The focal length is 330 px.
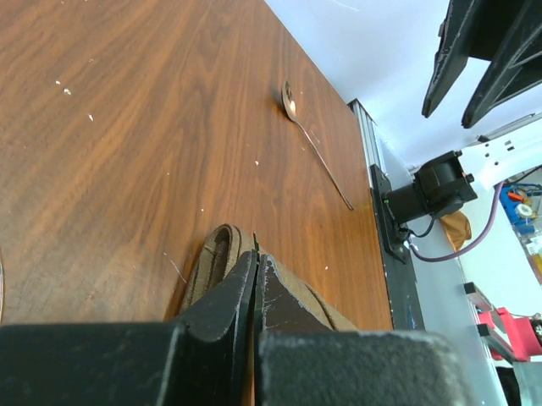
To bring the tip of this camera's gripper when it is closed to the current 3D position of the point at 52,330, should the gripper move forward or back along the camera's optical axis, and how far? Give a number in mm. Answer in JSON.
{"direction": "back", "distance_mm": 115}

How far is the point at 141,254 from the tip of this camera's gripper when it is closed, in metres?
0.092

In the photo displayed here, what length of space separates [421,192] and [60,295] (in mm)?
539

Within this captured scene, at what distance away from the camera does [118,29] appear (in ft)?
0.856

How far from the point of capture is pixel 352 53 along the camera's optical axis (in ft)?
2.237

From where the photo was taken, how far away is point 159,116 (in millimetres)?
259

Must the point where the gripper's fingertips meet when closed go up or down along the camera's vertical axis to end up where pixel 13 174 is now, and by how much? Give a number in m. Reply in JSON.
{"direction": "up", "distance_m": 0.040}

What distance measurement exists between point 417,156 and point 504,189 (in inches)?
91.04

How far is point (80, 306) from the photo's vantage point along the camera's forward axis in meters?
0.164

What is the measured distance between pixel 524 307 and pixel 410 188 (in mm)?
2147

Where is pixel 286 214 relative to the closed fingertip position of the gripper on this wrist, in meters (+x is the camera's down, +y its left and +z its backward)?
(-0.015, -0.019, -0.202)

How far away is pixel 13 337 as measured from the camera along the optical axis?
3.3 centimetres

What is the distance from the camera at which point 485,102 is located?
0.187 metres

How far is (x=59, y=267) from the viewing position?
0.538 feet

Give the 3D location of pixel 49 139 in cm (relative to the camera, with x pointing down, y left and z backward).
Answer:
(-3.8, 12.8, -18.5)

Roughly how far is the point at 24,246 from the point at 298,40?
63.9 cm

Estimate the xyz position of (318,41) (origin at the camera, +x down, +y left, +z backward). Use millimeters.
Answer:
(-332, -86, -665)

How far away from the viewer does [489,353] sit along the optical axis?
83.7cm

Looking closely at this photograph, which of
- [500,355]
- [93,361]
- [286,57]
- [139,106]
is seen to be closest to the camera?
[93,361]

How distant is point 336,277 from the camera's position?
382mm

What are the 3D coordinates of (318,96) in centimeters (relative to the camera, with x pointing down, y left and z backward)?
(-19.4, -7.3, -58.3)

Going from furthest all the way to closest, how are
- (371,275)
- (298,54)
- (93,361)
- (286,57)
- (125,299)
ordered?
(298,54) > (286,57) > (371,275) > (125,299) > (93,361)

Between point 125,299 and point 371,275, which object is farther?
point 371,275

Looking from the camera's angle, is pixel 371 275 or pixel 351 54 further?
pixel 351 54

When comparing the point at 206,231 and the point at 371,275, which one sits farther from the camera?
the point at 371,275

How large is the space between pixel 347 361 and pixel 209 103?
31.6cm

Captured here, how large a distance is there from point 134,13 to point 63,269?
0.756ft
